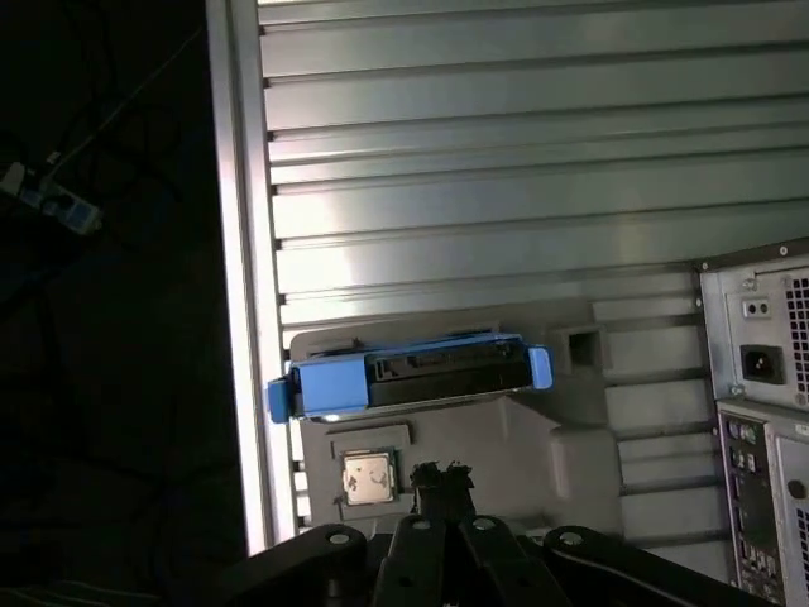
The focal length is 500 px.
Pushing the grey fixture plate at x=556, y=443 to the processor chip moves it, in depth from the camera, farther
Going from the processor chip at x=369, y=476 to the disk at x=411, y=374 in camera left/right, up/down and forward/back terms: 1 inch right, 3 inches up and 5 inches back.
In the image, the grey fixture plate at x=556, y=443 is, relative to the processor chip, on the right.
